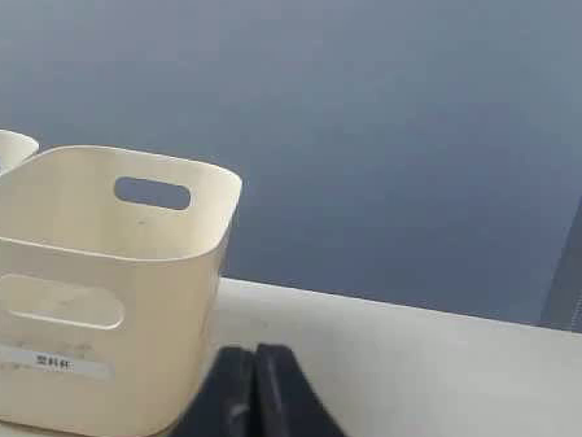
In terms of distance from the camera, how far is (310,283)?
1.026 metres

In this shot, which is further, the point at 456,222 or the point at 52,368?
the point at 456,222

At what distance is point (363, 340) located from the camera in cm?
63.3

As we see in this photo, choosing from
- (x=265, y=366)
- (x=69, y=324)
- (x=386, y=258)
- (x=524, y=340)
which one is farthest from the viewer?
(x=386, y=258)

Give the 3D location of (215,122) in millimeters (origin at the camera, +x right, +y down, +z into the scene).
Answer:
(-110, -141, 930)

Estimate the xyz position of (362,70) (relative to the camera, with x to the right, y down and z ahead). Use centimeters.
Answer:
(10.0, -20.8, 90.8)

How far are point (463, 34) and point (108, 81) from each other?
500 millimetres

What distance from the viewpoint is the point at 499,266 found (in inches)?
40.18

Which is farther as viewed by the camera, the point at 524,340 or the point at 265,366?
the point at 524,340

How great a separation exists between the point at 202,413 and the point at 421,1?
0.871 meters

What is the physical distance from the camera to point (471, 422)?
53.4 cm

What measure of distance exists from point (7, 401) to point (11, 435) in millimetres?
23

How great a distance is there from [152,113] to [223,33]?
155 mm

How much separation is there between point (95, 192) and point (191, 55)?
1.175 feet

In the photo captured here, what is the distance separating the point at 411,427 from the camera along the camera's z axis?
20.26 inches

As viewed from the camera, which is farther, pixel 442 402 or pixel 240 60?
pixel 240 60

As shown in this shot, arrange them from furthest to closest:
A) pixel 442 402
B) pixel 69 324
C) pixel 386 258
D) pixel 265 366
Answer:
pixel 386 258, pixel 442 402, pixel 69 324, pixel 265 366

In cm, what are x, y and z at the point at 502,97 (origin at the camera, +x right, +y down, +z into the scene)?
(29.8, -17.0, 92.6)

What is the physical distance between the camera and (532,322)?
3.450 feet

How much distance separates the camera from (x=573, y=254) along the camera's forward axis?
1026mm

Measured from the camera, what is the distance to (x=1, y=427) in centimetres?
43.0

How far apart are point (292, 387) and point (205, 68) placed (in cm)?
84.7

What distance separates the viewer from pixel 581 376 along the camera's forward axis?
25.16 inches
